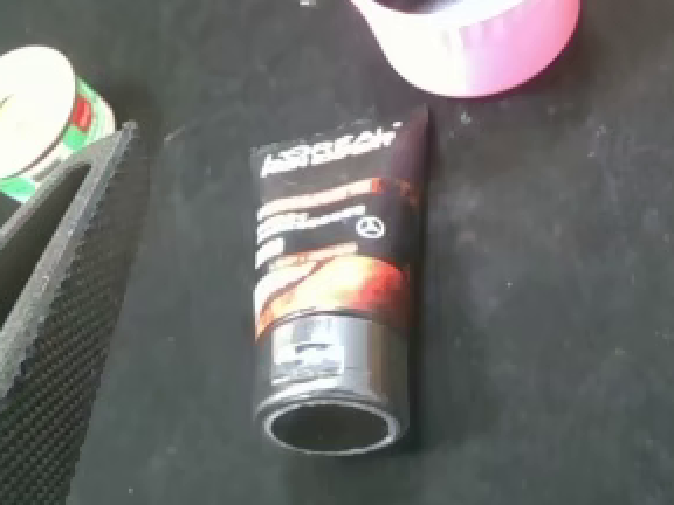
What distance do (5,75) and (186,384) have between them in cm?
16.5

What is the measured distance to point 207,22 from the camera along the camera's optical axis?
358 millimetres

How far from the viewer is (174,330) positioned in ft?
0.998

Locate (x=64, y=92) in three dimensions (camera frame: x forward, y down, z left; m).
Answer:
(0.325, -0.069, 0.116)

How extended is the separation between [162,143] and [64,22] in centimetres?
11.0

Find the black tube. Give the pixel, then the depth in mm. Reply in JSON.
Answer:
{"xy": [333, 293], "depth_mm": 238}

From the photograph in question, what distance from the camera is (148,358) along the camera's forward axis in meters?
0.304

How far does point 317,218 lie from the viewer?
0.266 m

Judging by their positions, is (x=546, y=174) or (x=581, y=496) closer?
(x=581, y=496)

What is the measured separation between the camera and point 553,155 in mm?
273

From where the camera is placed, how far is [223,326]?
11.69 inches

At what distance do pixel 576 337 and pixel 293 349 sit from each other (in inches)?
3.66

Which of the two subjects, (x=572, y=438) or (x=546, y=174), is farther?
(x=546, y=174)

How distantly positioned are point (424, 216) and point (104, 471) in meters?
0.153

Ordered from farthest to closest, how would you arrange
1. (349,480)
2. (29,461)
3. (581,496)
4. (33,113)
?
(33,113), (349,480), (581,496), (29,461)

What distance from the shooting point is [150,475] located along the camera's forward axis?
11.25 inches

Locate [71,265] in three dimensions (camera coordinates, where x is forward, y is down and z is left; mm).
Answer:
(98, 1, 33)

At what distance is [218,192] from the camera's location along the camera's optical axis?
0.320 meters
